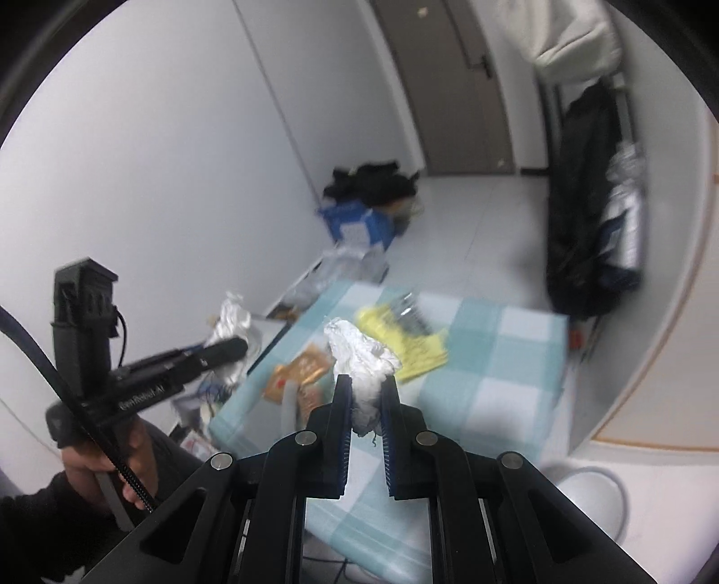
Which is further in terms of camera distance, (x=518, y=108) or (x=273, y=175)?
(x=518, y=108)

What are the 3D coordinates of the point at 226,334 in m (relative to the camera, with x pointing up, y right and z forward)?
(-0.017, -0.105, 0.188)

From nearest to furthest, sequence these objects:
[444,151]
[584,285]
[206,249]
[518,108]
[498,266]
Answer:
1. [584,285]
2. [206,249]
3. [498,266]
4. [518,108]
5. [444,151]

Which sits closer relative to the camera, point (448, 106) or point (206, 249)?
point (206, 249)

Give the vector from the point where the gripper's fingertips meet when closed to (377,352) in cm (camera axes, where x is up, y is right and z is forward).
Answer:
(1.7, 0.4, 0.0)

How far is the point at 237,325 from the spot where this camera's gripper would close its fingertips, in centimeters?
11.7

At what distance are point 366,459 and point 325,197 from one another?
1433 mm

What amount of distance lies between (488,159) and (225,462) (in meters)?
2.60

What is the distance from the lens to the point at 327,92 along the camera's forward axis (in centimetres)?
128.9

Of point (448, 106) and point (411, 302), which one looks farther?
point (448, 106)

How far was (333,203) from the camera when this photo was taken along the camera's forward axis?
4.760ft

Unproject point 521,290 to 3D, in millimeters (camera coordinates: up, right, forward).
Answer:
(80, 611, 965)

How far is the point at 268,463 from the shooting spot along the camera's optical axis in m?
0.06

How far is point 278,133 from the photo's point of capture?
1102mm

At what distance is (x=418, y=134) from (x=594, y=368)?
240.8cm

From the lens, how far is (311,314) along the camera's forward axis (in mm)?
523

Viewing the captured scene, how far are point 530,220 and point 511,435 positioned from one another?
1473 mm

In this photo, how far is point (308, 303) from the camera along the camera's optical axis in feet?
3.86

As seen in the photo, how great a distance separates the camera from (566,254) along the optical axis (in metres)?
0.39

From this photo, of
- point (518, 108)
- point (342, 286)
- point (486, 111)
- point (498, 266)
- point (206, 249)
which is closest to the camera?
point (342, 286)

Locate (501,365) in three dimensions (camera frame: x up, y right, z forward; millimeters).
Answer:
(-69, 170, 315)

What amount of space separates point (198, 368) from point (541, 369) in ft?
1.14

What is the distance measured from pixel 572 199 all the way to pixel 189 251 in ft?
3.79

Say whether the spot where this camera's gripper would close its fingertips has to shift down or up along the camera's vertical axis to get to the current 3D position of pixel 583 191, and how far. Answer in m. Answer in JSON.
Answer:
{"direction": "up", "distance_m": 0.223}

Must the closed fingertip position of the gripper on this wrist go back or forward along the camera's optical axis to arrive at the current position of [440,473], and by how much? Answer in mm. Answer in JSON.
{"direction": "back", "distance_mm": 68}

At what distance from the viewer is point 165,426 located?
825 millimetres

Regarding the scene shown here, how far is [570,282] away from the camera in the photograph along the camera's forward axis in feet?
1.26
